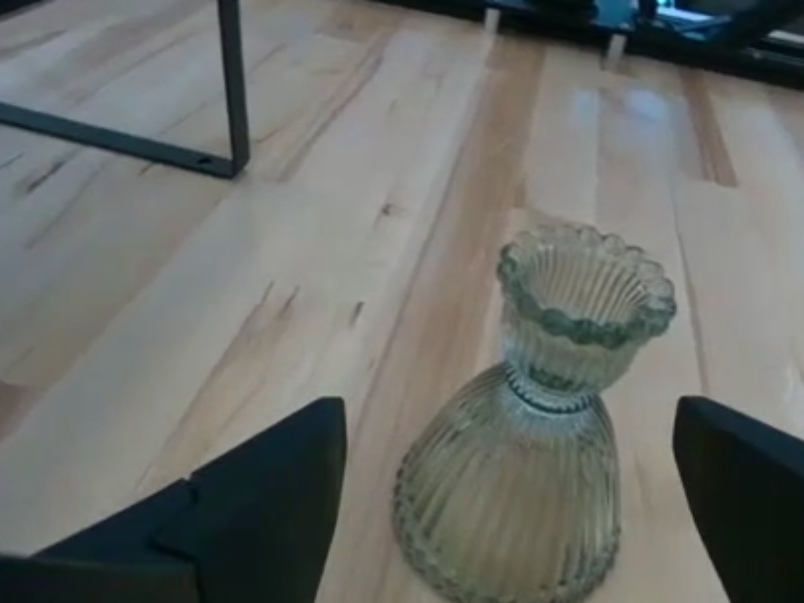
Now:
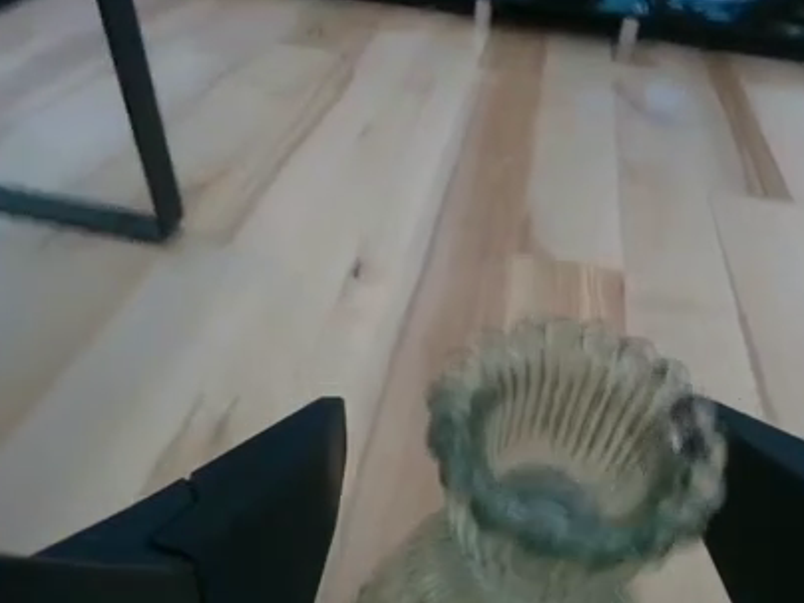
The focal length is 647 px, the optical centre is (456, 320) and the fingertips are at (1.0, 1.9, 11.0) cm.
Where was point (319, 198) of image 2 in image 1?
[355, 155]
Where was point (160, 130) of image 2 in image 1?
[242, 85]
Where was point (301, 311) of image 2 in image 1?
[344, 235]
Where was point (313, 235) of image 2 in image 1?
[351, 182]
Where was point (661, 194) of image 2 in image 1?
[632, 174]
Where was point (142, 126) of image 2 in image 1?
[235, 82]
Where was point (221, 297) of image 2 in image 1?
[281, 221]
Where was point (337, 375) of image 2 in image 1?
[372, 280]
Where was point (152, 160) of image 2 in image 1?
[235, 109]
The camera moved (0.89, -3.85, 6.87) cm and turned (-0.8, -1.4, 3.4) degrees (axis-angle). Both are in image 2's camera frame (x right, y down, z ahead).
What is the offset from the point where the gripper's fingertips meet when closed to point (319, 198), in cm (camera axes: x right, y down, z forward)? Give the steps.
Match in image 1: (355, 155)
Lens distortion: small
Without the rotation = (355, 155) rotated by (0.8, 1.4, -3.4) degrees = (361, 152)
Disparity in y = 152 - 198 = -46 px
Pixels from centre = 152 - 320 = -168 px
Depth = (focal length * move down - pixels from centre * move ahead) / disparity = (647 * (-3.85) - (-168) * 6.87) / (-46) = (-2490.95 - (-1154.16)) / (-46) = -1336.79 / (-46) = 29.1 cm
Right of the camera = (x - centre x) * depth / focal length = (319 - 456) * 29.1 / 647 = -6.2 cm
Down from the camera = (y - centre y) * depth / focal length = (198 - 320) * 29.1 / 647 = -5.5 cm
From the fingertips = (right, down, depth) - fingertips = (-6.2, -5.5, 29.1) - (1.0, 1.9, 11.0) = (-7.2, -7.4, 18.1) cm
Between the fingers? no
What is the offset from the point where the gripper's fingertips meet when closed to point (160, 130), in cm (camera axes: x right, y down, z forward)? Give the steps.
Match in image 1: (242, 85)
Lens distortion: small
Without the rotation = (242, 85) rotated by (0.8, 1.4, -3.4) degrees = (245, 89)
Disparity in x = 245 - 160 = 85 px
Pixels from centre = 245 - 456 = -211 px
Depth = (focal length * move right - pixels from centre * move ahead) / disparity = (647 * 0.89 - (-211) * 6.87) / 85 = (575.83 - (-1449.57)) / 85 = 2025.4 / 85 = 23.8 cm
Right of the camera = (x - centre x) * depth / focal length = (160 - 456) * 23.8 / 647 = -10.9 cm
Down from the camera = (y - centre y) * depth / focal length = (130 - 320) * 23.8 / 647 = -7.0 cm
From the fingertips = (right, down, depth) - fingertips = (-10.9, -7.0, 23.8) - (1.0, 1.9, 11.0) = (-11.9, -8.9, 12.8) cm
Between the fingers? no
